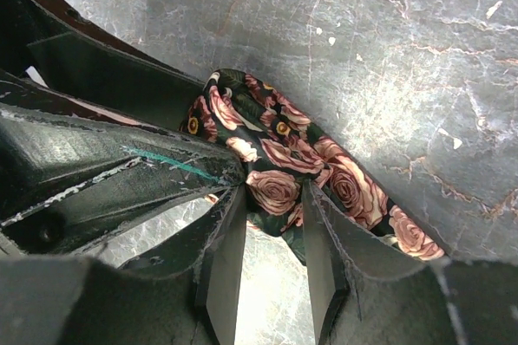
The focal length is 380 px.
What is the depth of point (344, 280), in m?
0.07
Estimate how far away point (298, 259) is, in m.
0.16
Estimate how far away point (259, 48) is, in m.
0.17
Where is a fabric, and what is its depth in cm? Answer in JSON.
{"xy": [242, 115], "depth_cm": 14.1}
